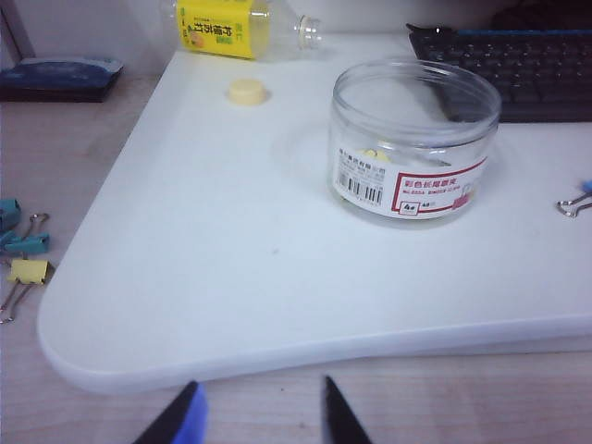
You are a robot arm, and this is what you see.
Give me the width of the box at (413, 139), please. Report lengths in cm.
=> It's about 9.0 centimetres across.
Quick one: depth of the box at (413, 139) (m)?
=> The depth is 0.215 metres.
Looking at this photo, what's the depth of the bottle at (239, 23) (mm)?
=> Maybe 423 millimetres.
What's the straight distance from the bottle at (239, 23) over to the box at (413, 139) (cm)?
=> About 28.8 centimetres.
